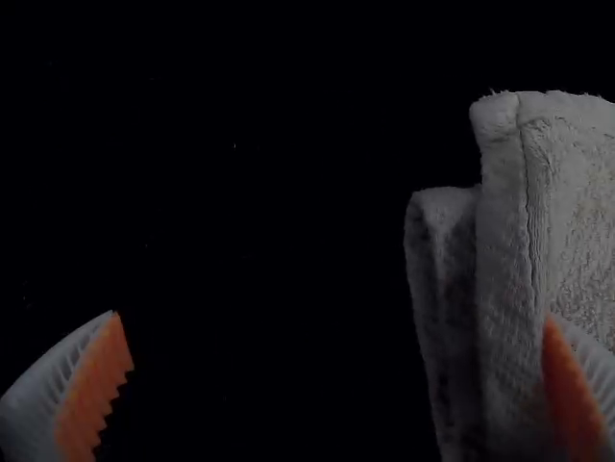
estimated depth of the surface at <431, 287> (centimeters): 12.8
the surface at <467, 304> z-depth (centimeters): 12.4
camera depth of the surface at <424, 308> (centimeters): 13.0
distance from camera to the surface at <511, 353> (centimeters): 10.5
estimated 3D distance, the surface at <528, 135> to the surface at <424, 308> (centimeters): 5.0
distance from camera to the surface at <524, 239> (centimeters): 11.1
the surface at <468, 274> camera depth (centimeters): 12.4
the surface at <528, 135> depth (from camera) (centimeters): 10.9
